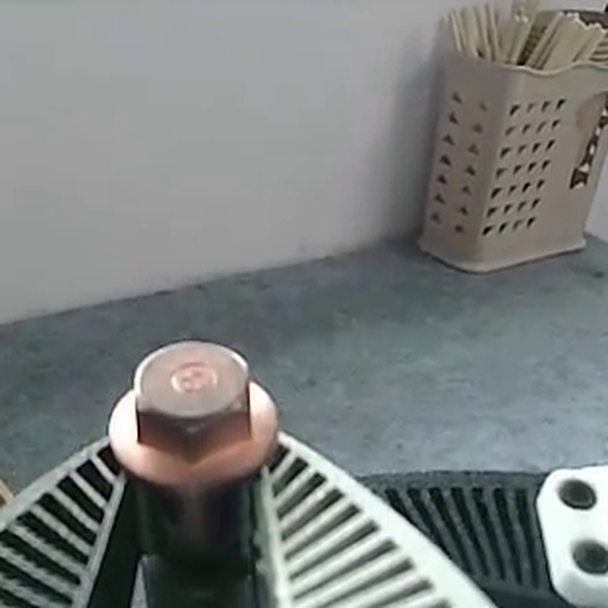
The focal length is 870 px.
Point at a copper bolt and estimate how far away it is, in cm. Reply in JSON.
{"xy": [194, 426], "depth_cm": 11.3}
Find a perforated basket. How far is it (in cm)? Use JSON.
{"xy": [521, 142], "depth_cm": 64.0}
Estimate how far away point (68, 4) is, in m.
0.481
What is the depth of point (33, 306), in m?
0.562
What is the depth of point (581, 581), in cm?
12.9
